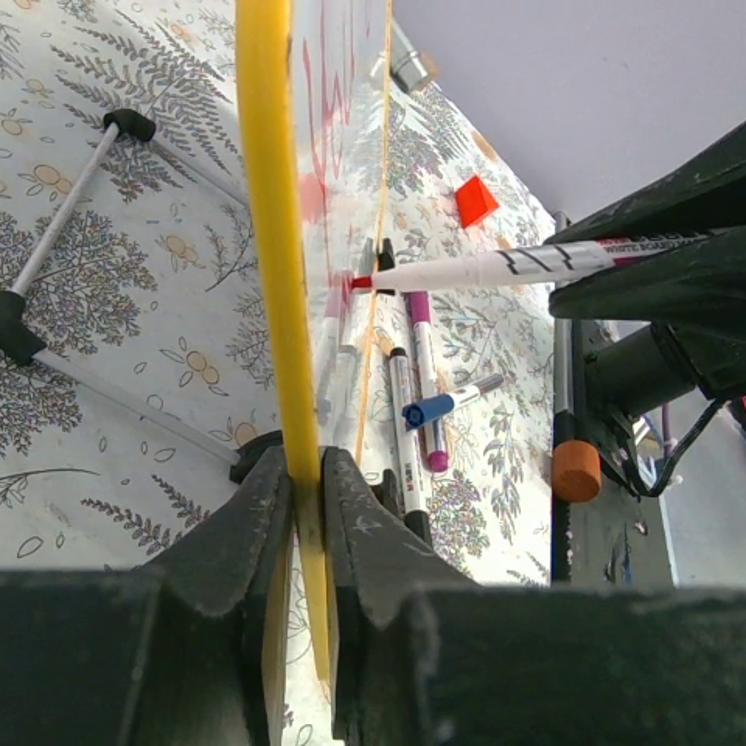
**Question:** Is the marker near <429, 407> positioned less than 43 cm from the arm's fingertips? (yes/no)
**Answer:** yes

